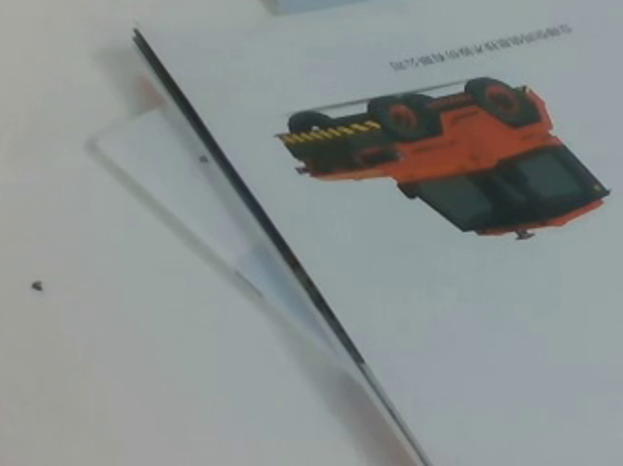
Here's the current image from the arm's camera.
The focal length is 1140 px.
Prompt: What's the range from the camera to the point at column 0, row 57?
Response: 0.328 m

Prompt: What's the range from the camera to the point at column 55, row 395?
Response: 0.252 m

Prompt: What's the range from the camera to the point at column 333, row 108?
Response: 0.325 m

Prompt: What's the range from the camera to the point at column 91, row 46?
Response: 0.337 m

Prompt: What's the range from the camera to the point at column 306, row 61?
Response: 0.339 m

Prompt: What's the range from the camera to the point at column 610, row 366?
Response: 0.267 m

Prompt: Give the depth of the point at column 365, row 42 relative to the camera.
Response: 0.351 m

